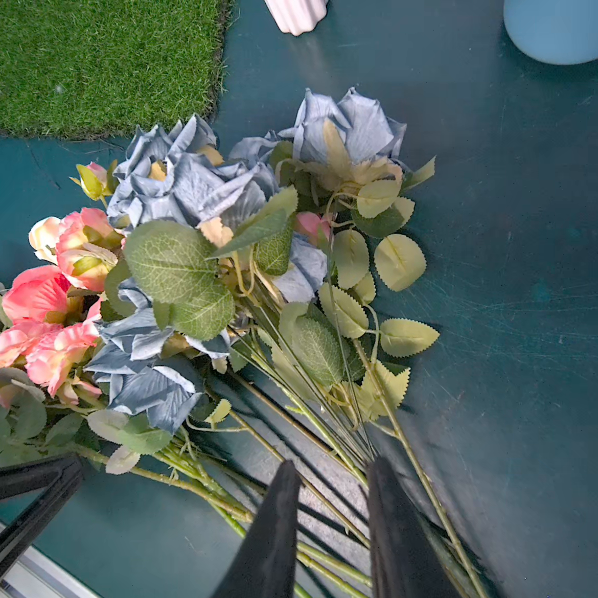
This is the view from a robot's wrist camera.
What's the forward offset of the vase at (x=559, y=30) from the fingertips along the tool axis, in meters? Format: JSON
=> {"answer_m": 0.223}
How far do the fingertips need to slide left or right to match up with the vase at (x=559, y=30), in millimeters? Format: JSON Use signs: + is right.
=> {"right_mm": 158}
